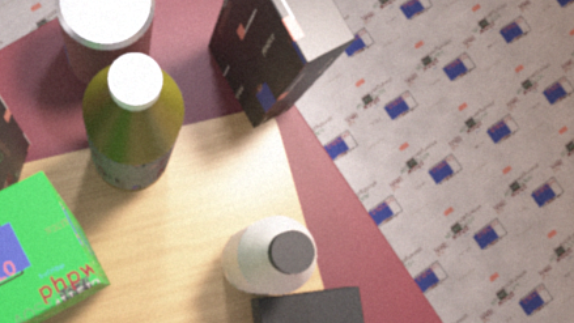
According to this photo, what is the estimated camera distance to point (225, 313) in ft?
1.818

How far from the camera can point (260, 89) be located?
52.6 centimetres

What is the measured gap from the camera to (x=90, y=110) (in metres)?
0.401

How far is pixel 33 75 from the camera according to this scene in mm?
552

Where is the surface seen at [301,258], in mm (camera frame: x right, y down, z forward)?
(9, 66, 439)

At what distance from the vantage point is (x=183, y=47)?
23.27 inches

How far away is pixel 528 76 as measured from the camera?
151.3 cm

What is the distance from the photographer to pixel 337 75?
1.403 metres

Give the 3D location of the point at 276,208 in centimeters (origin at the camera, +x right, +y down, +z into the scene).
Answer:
(-1.0, 4.3, 58.4)

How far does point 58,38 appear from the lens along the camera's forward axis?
22.18 inches

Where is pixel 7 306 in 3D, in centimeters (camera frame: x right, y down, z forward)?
(-11.7, 6.1, 25.4)

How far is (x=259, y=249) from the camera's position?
0.458 metres
